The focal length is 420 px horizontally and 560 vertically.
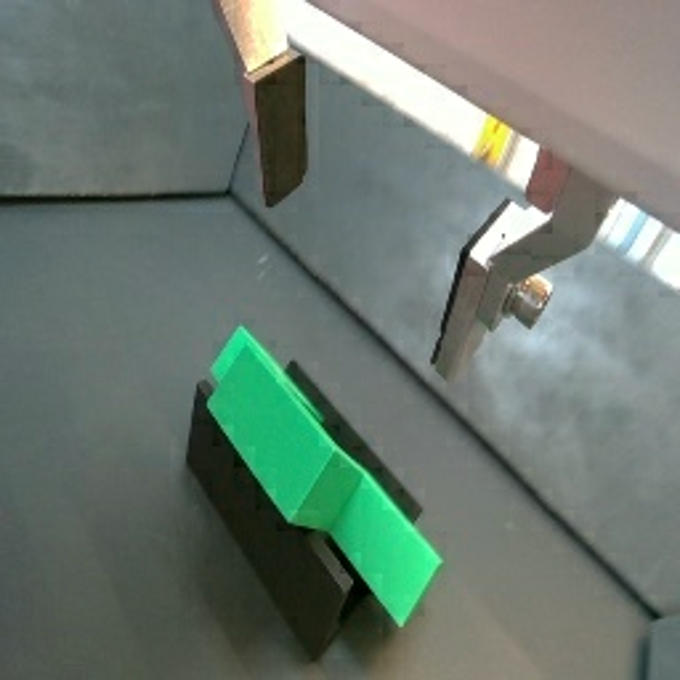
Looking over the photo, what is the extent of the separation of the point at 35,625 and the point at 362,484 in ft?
0.513

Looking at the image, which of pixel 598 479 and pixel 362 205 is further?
pixel 362 205

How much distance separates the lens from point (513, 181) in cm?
45.2

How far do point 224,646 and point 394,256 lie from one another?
0.339 meters

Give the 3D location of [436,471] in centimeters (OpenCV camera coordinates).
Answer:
(8.6, 7.9, 34.1)

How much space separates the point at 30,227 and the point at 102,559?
0.884ft

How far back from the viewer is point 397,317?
1.440 feet

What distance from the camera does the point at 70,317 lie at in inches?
12.20

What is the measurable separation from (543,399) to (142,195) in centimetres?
44.5

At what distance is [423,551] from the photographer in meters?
0.204

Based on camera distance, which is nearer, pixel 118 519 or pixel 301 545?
pixel 301 545

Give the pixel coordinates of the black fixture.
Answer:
(266,532)

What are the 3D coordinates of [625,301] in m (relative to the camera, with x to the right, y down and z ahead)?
(0.275, -0.029, 0.385)

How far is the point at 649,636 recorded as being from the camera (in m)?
0.303

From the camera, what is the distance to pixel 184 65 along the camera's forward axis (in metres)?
0.505

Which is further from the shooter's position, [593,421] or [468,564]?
[593,421]

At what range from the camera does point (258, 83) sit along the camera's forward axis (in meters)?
0.132

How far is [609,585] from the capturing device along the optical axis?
0.322 meters
